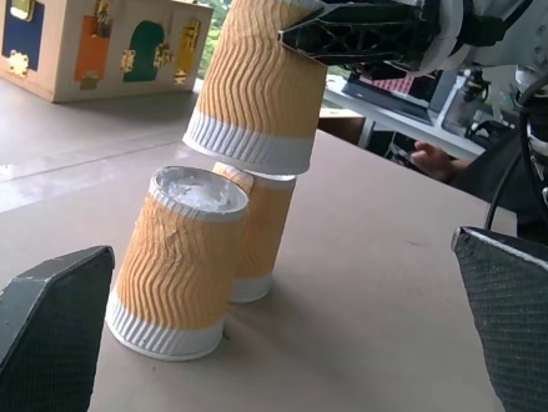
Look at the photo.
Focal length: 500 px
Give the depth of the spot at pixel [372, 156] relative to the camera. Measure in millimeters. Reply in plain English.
The camera is separated from the spot at pixel [372, 156] by 776 millimeters.
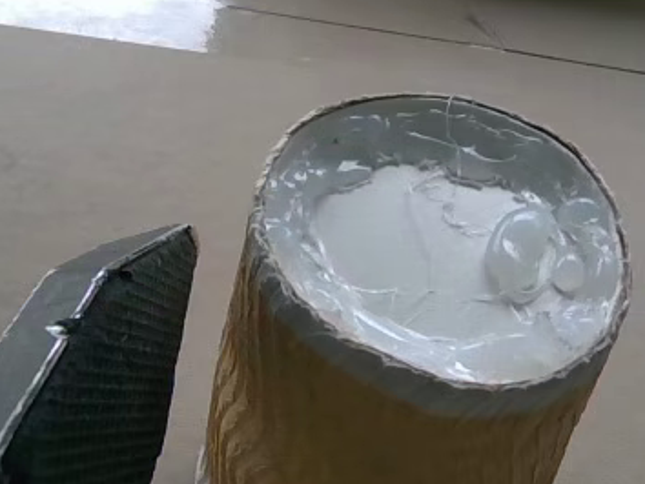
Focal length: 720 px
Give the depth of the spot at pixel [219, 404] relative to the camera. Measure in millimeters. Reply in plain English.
The camera is separated from the spot at pixel [219, 404] by 111 millimeters.
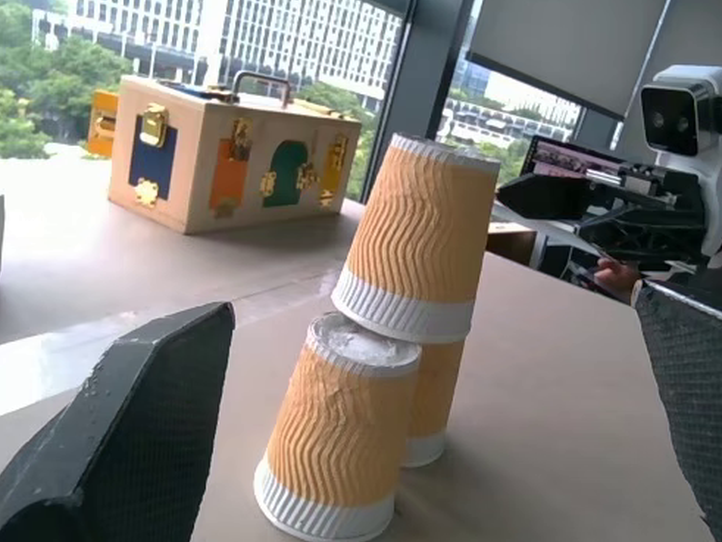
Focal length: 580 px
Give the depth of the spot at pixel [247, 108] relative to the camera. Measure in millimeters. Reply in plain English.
The camera is separated from the spot at pixel [247, 108] by 606 millimeters.
